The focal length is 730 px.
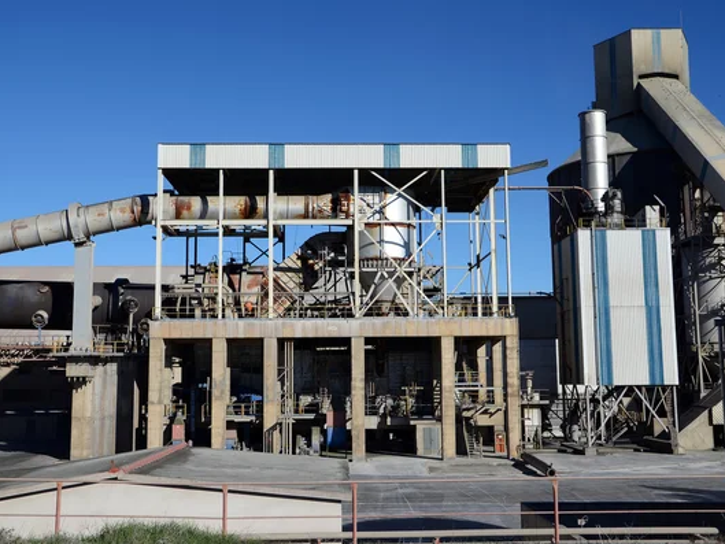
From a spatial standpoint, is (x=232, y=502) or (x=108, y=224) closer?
(x=232, y=502)

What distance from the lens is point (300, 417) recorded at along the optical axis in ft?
113

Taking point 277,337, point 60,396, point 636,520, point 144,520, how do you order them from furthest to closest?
point 60,396
point 277,337
point 636,520
point 144,520

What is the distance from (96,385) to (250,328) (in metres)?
7.76

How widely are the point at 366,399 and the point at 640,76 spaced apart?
29374 mm

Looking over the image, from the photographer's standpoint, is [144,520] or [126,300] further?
[126,300]

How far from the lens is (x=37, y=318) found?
38140 mm

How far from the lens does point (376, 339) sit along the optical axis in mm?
38498

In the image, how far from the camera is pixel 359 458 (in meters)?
32.5

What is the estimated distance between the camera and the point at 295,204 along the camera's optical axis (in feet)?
116

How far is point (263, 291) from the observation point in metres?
36.5

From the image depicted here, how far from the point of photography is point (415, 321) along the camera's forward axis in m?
33.4

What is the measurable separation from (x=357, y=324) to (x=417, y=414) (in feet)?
24.8

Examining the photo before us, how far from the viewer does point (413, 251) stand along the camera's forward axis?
3612 cm

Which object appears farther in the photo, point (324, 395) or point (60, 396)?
point (60, 396)

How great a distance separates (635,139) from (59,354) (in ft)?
118

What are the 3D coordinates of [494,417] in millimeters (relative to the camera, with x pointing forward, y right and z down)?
(36669, 6579, 7267)

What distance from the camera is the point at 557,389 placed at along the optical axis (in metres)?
49.1

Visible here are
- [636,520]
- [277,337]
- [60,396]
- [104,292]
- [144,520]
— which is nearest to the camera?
[144,520]

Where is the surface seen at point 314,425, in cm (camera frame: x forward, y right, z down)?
(3560, -233, 745)

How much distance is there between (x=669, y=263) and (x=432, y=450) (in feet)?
48.1

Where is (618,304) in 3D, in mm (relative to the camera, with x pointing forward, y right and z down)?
(35372, 12369, 1589)

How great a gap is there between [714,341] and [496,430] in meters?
13.2
